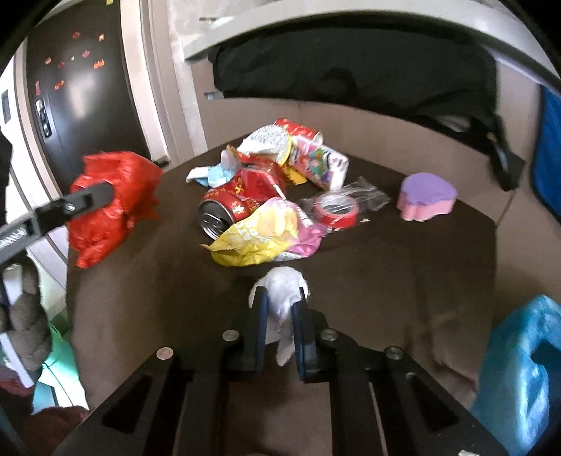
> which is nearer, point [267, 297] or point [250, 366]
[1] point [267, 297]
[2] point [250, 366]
2
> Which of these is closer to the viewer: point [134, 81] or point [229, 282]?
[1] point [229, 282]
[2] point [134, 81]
1
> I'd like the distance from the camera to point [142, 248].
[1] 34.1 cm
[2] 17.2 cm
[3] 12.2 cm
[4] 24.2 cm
4
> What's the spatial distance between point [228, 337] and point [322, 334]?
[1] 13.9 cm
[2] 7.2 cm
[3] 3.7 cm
3
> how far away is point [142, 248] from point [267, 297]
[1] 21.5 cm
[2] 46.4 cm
1
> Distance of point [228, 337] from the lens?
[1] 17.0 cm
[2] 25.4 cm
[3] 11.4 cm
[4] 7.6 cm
4
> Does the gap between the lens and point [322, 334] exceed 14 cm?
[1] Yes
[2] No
2
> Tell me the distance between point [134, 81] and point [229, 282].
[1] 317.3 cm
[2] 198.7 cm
2
